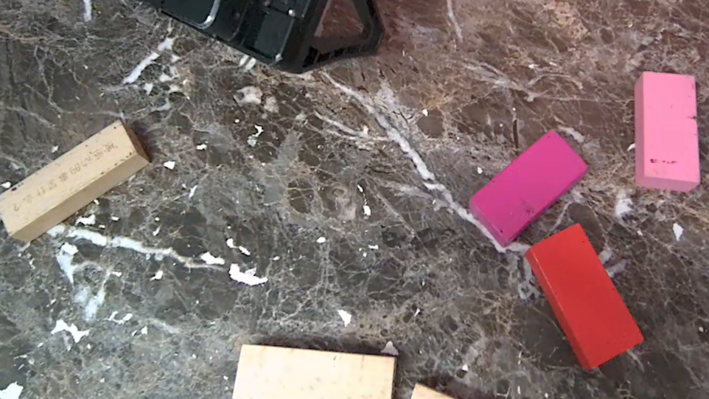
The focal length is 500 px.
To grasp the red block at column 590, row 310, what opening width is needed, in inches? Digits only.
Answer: 1.3
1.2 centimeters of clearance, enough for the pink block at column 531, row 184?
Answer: No
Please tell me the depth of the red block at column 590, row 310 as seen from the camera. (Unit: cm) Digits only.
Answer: 24.2
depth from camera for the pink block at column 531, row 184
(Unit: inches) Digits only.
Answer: 10.4
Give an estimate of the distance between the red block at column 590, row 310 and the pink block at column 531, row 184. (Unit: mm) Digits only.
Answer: 66
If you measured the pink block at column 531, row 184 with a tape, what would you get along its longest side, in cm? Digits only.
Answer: 6.2
